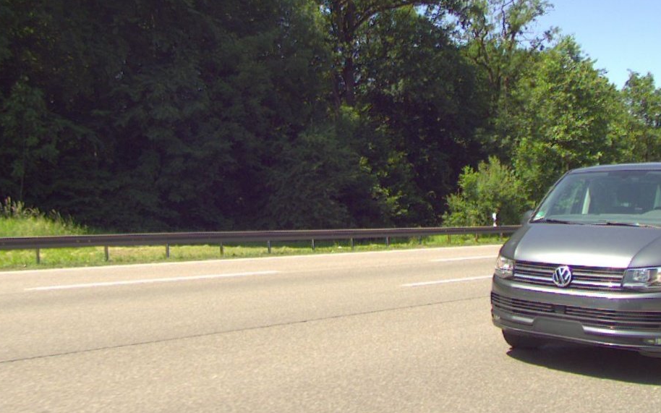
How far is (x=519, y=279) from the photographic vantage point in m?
7.36

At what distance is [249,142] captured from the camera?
35.2m

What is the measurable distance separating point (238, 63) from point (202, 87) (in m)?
2.02

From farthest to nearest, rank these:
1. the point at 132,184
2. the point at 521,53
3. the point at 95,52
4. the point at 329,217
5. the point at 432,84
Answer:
the point at 521,53
the point at 432,84
the point at 329,217
the point at 132,184
the point at 95,52

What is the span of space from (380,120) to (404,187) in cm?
1087

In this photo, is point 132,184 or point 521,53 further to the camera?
point 521,53

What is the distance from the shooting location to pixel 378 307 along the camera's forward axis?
10.4 m

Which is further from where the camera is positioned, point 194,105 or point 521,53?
point 521,53

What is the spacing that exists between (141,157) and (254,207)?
803 centimetres

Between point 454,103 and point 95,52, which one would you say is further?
point 454,103

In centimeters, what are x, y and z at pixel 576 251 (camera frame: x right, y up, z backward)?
(225, -40, -687)

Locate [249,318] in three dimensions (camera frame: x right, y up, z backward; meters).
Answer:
(-1.04, -1.38, -9.11)

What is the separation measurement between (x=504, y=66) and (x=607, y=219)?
57720mm

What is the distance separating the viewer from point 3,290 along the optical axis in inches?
473

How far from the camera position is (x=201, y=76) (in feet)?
120

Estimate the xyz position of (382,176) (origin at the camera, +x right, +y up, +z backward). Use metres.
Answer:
(3.24, 1.85, -45.98)

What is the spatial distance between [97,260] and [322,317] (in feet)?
38.2

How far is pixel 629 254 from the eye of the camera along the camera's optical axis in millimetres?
6567

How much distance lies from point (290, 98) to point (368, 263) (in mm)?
21127

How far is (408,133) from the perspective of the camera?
52.1m

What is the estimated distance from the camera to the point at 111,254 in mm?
21541

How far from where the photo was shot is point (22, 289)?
12.1m

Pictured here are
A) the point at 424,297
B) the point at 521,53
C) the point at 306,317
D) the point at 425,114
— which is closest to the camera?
the point at 306,317
